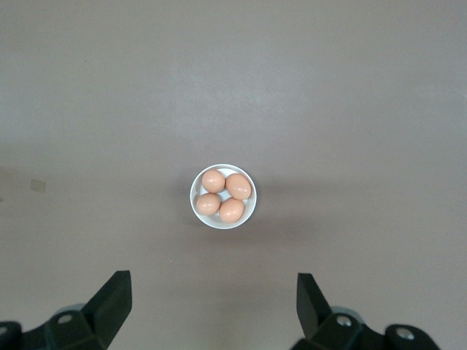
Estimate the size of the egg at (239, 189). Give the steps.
Physical size ≈ 4.9 cm
Edges: (232, 174), (244, 198)
Size in pixels = √((244 - 232)² + (198 - 174)²) = 27 px
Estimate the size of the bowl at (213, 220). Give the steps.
Physical size ≈ 12.1 cm
Edges: (190, 196), (256, 196)
Size in pixels = 256 - 190 = 66 px
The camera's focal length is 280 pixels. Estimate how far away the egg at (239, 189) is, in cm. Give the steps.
Depth = focal length × physical size / size in pixels = 280 × 4.9 / 27 = 50.8 cm
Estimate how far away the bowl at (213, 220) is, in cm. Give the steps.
Depth = focal length × physical size / size in pixels = 280 × 12.1 / 66 = 51.3 cm
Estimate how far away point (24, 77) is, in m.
0.527
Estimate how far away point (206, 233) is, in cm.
56.5
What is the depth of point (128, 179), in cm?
55.2
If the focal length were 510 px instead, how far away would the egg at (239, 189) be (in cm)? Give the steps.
Depth = focal length × physical size / size in pixels = 510 × 4.9 / 27 = 92.6 cm
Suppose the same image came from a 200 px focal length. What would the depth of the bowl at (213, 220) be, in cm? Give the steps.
Depth = focal length × physical size / size in pixels = 200 × 12.1 / 66 = 36.7 cm
